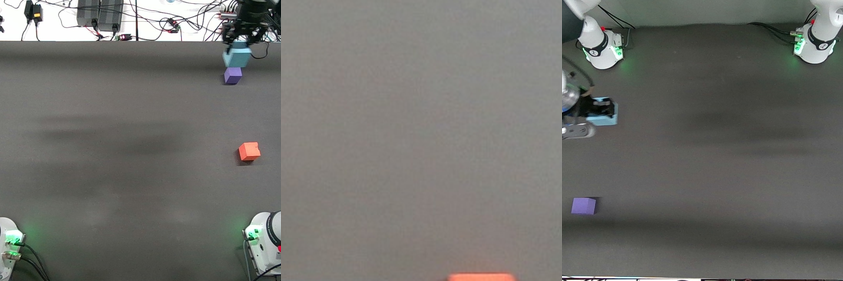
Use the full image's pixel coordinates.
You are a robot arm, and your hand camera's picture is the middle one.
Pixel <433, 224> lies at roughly 0.571m from the camera.
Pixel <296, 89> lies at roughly 0.517m from the camera.
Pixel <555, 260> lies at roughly 0.599m from the camera.
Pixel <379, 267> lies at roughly 0.574m from the camera.
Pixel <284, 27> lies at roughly 0.502m from the camera.
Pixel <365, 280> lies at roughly 0.576m from the camera.
